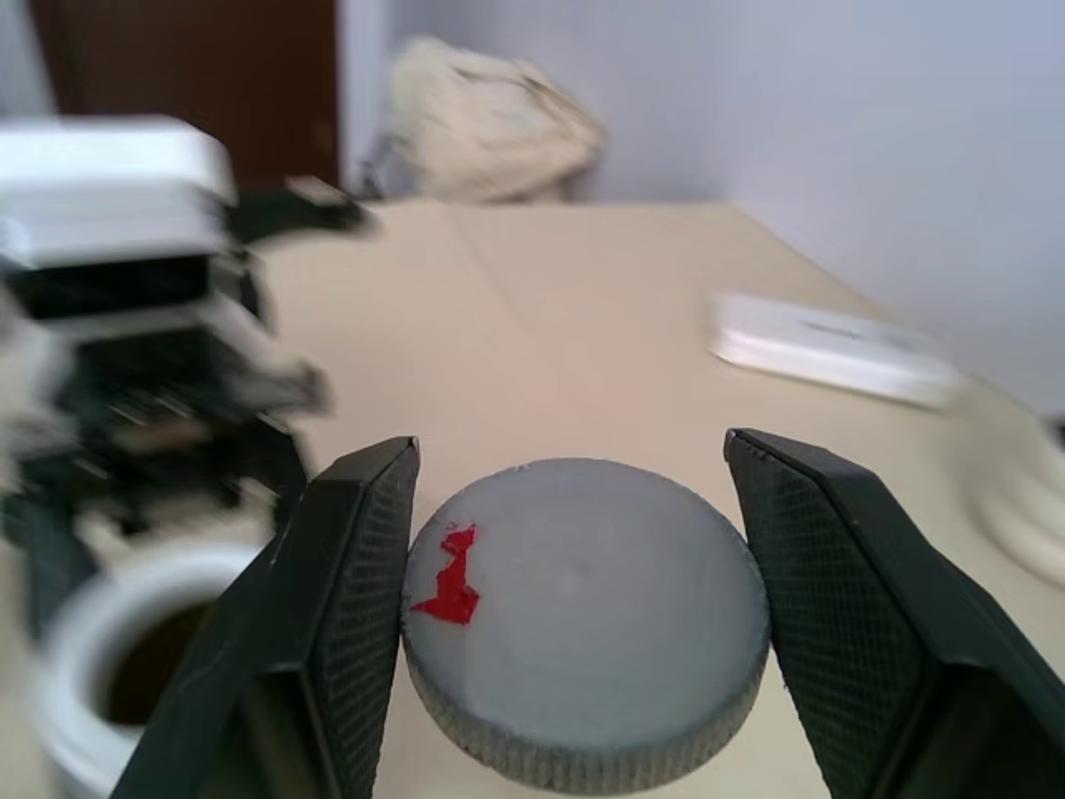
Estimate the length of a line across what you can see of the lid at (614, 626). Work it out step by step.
Actual size ≈ 4.5 cm
Edge pixels: (401, 626), (769, 626)
Size in pixels = 769 − 401 = 368 px
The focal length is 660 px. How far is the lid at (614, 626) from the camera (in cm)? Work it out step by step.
Distance = focal length × actual size / size in pixels = 660 × 4.5 / 368 = 8.1 cm
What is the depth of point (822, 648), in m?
0.072
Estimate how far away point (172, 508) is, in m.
0.182
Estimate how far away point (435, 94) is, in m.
1.026
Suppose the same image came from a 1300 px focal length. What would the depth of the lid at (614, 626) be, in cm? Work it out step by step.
Distance = focal length × actual size / size in pixels = 1300 × 4.5 / 368 = 15.9 cm
